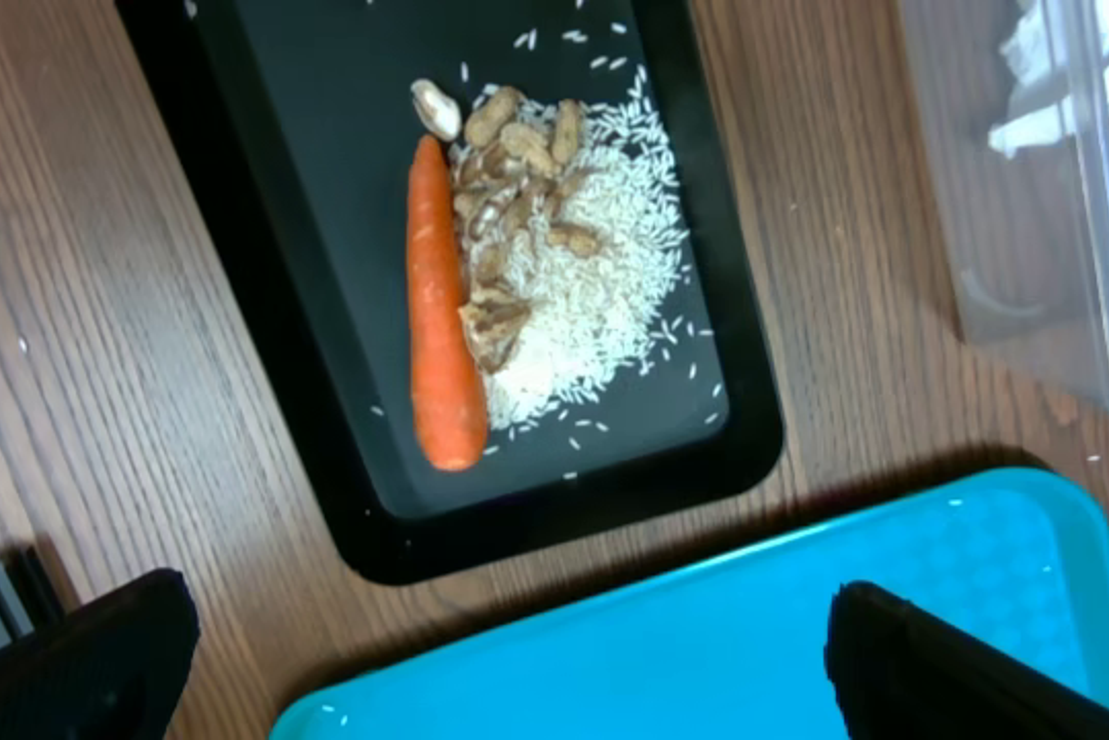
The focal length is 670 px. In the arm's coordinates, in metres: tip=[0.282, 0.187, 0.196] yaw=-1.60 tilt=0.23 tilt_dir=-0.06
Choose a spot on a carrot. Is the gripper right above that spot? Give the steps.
Carrot: pixel (444, 381)
Where the gripper would land: (510, 358)
Error right in the picture ≈ -0.027 m
Error up in the picture ≈ -0.009 m
Picture right, in the arm's axes = (cos(yaw), sin(yaw)) = (cos(-1.60), sin(-1.60)) = (-0.029, -1.000)
Picture up, in the arm's axes = (-sin(yaw), cos(yaw)) = (1.000, -0.029)
Move = error right · picture right + error up · picture up = -0.027 · (-0.029, -1.000) + (-0.009) · (1.000, -0.029) = (-0.008, 0.027) m
New position = tip + move = (0.282, 0.187) + (-0.008, 0.027) = (0.274, 0.214) m
Distance to move = √((-0.008)² + 0.027²) = 0.028 m
Lined up (within 0.02 m)? 0.028 ≥ 0.02, so no
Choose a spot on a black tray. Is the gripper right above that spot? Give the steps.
Black tray: pixel (280, 75)
Where the gripper would land: (510, 358)
Error right in the picture ≈ -0.094 m
Error up in the picture ≈ 0.110 m
Picture right, in the arm's axes = (cos(yaw), sin(yaw)) = (cos(-1.60), sin(-1.60)) = (-0.029, -1.000)
Picture up, in the arm's axes = (-sin(yaw), cos(yaw)) = (1.000, -0.029)
Move = error right · picture right + error up · picture up = -0.094 · (-0.029, -1.000) + 0.110 · (1.000, -0.029) = (0.113, 0.091) m
New position = tip + move = (0.282, 0.187) + (0.113, 0.091) = (0.395, 0.278) m
Distance to move = √(0.113² + 0.091²) = 0.145 m
Lined up (within 0.02 m)? 0.145 ≥ 0.02, so no
